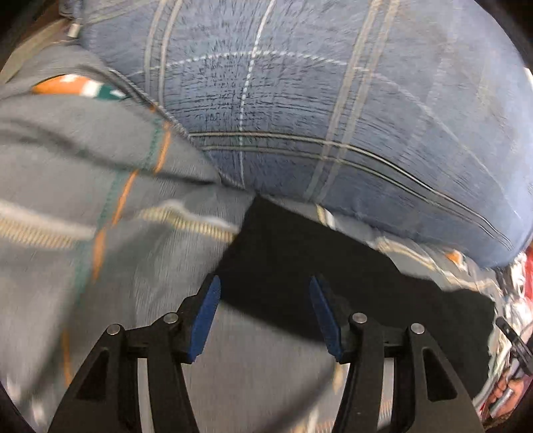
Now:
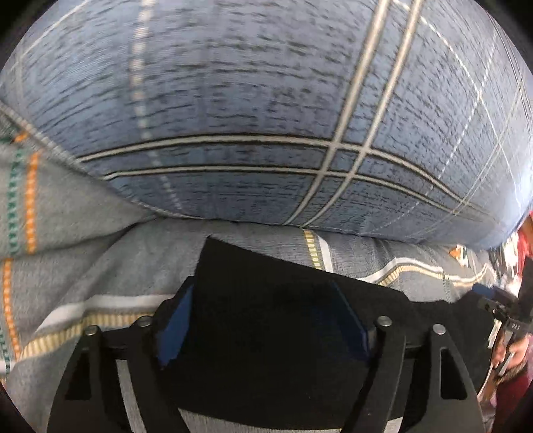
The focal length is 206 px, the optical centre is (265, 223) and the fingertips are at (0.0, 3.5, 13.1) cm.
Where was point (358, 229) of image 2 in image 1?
[354, 207]
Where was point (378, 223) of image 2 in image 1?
[367, 202]
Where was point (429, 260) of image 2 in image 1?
[422, 252]
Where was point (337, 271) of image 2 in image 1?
[337, 231]
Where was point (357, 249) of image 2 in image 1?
[355, 224]
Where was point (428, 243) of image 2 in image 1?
[423, 240]
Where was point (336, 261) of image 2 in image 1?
[337, 227]
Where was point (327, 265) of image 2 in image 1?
[331, 226]
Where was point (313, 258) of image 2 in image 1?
[320, 220]
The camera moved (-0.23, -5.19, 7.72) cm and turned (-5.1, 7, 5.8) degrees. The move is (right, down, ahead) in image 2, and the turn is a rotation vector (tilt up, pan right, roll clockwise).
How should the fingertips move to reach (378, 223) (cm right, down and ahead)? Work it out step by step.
In image 1: (367, 202)
Lens distortion: too large to triangulate
Estimated depth ≈ 13.6 cm
Right of the camera ≈ 8.4 cm
Down from the camera ≈ 0.0 cm
Offset = (right, down, depth) - fingertips = (8.4, 0.0, 13.6) - (0.0, 3.5, 13.1) = (8.4, -3.5, 0.5) cm
Between the fingers? no
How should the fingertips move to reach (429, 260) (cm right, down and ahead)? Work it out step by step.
In image 1: (422, 252)
Lens distortion: too large to triangulate
Estimated depth ≈ 20.7 cm
Right of the camera ≈ 22.1 cm
Down from the camera ≈ 5.0 cm
Offset = (right, down, depth) - fingertips = (22.1, 5.0, 20.7) - (0.0, 3.5, 13.1) = (22.1, 1.5, 7.6) cm
Between the fingers? no
